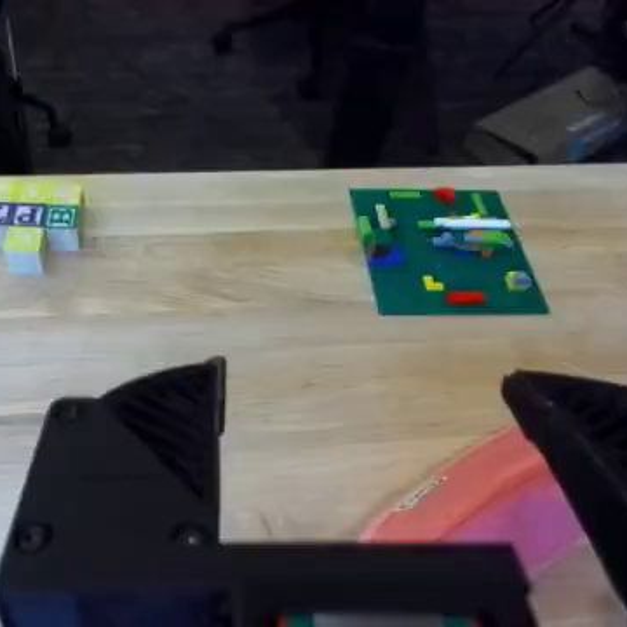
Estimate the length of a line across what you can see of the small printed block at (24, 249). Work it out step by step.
Physical size ≈ 4.1 cm
Edges: (24, 227), (24, 274)
Apparent size = 274 - 227 = 47 px
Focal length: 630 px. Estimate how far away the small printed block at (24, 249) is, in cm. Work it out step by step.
Distance from the camera = focal length · physical size / apparent size = 630 · 4.1 / 47 = 55.0 cm
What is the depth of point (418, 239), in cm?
62.0
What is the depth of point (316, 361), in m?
0.535
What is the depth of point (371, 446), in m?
0.493
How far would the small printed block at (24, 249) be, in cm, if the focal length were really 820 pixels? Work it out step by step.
Distance from the camera = focal length · physical size / apparent size = 820 · 4.1 / 47 = 71.5 cm
